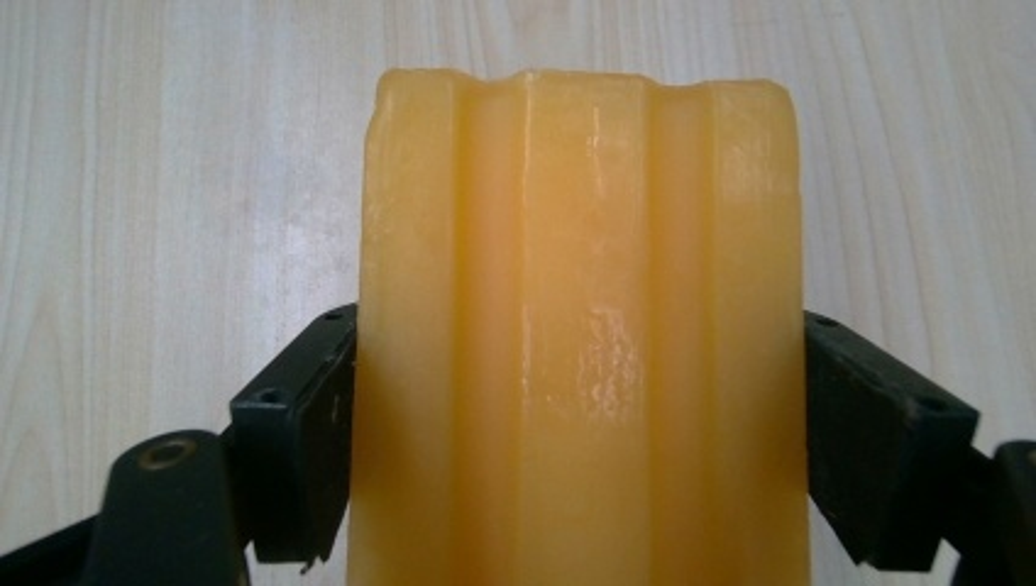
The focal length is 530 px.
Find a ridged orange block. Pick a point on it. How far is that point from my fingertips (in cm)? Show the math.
Where the fingertips would meet: at (559, 323), depth ≈ 11.2 cm
Ridged orange block: at (580, 418), depth ≈ 7.6 cm
Ahead = object depth − fingertip depth = 7.6 − 11.2 = -3.6 cm
Right of the fingertips ≈ 0.0 cm
Down from the fingertips ≈ 1.1 cm
Total distance = √(ahead² + right² + down²) = √((-3.6)² + 0.0² + 1.1²) = 3.8 cm
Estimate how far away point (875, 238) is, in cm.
18.9
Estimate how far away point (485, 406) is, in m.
0.077
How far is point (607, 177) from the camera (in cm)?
8.0
